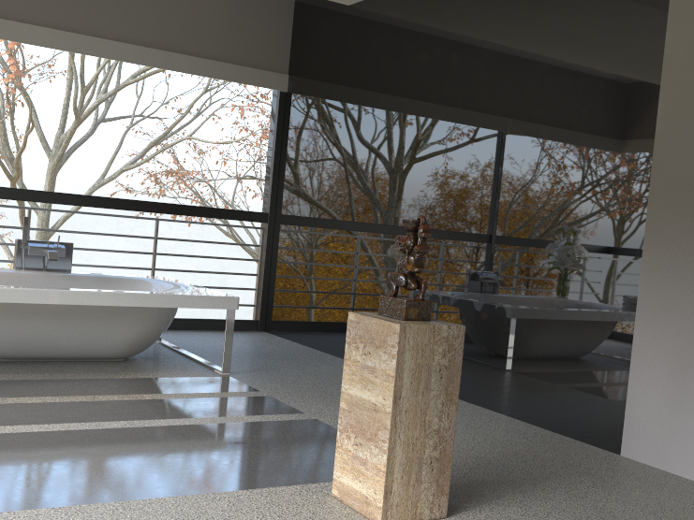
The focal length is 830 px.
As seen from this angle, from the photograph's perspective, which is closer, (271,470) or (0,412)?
(271,470)

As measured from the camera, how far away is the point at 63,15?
639 centimetres

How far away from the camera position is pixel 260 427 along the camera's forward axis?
4.02 meters

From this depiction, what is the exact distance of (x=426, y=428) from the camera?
290cm

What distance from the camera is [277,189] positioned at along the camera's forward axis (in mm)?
7506

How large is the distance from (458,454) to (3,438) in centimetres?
202

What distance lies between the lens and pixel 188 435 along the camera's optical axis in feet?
12.3

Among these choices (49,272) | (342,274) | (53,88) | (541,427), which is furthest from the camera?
(53,88)

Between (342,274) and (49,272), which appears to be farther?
(342,274)

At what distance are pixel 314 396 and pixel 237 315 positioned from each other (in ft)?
15.1

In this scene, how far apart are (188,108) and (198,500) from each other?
58.2 ft

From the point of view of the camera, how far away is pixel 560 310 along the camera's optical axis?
456 cm

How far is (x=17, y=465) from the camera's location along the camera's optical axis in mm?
3097

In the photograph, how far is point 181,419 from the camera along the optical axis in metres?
4.04

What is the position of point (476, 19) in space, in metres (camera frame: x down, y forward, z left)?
(-1.53, 5.31, -0.82)

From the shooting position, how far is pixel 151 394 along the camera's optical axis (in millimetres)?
4531

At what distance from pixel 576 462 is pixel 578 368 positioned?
63 cm

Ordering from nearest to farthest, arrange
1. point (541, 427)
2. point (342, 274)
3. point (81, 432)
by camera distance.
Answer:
1. point (81, 432)
2. point (541, 427)
3. point (342, 274)

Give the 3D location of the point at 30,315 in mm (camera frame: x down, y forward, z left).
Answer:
(329, 4858, 1869)

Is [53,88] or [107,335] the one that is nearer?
[107,335]

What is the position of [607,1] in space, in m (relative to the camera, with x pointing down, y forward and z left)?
(-1.37, 4.42, -1.37)

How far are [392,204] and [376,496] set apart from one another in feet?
11.0

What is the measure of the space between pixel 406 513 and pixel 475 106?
3.08m
